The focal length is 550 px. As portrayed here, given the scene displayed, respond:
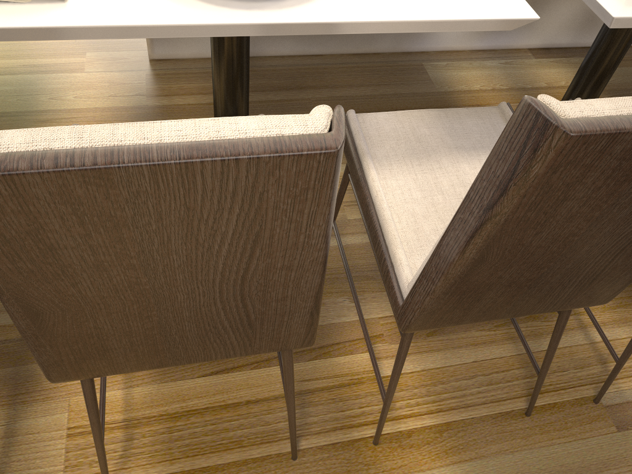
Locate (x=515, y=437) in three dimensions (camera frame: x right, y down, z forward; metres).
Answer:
(0.46, 0.51, 1.25)

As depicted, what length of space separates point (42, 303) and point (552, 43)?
2.34m

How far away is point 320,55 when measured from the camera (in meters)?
2.16

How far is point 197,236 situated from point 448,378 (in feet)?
3.17

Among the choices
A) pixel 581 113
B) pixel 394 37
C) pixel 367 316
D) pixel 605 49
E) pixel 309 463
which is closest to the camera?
pixel 581 113

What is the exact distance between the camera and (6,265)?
1.75 feet

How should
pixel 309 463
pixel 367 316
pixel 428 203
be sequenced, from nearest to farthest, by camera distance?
pixel 428 203 < pixel 309 463 < pixel 367 316

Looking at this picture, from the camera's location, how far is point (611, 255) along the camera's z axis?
82 centimetres

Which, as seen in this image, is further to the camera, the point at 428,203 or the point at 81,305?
the point at 428,203

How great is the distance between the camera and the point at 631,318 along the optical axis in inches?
59.1

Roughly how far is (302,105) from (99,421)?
1.29m

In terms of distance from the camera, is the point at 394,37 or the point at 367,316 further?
the point at 394,37

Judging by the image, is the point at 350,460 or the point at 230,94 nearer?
the point at 350,460

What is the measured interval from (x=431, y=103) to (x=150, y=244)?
65.2 inches

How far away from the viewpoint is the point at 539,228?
69 centimetres

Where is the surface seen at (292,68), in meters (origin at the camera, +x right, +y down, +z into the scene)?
(-0.09, -0.55, 2.09)

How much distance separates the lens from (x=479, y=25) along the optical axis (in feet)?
3.20

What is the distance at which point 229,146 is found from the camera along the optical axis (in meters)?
0.47

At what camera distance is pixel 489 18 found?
37.6 inches

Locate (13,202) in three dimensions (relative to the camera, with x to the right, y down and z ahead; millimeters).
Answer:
(-254, -10, 459)

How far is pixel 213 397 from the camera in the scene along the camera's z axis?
1.24 m

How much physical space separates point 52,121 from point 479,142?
135 centimetres

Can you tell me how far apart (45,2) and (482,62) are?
1814 mm
